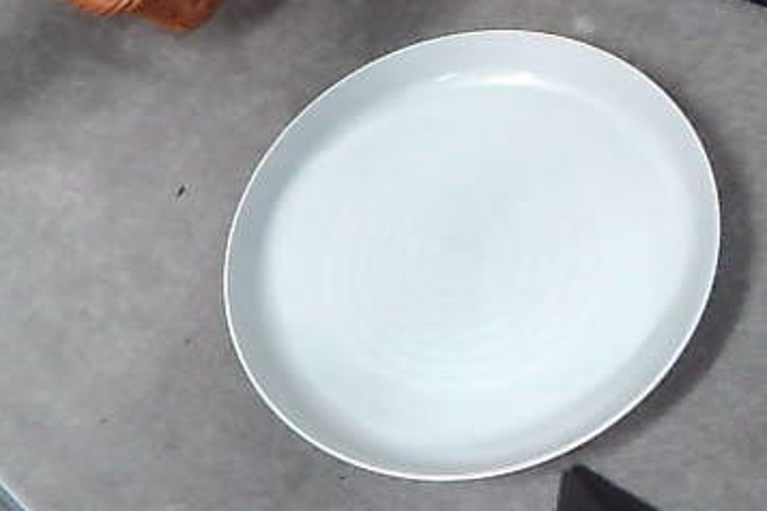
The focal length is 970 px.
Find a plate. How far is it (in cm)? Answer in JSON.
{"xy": [475, 256], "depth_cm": 37.2}
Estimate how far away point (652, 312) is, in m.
0.334
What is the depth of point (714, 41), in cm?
37.1
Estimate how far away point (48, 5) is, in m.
0.553
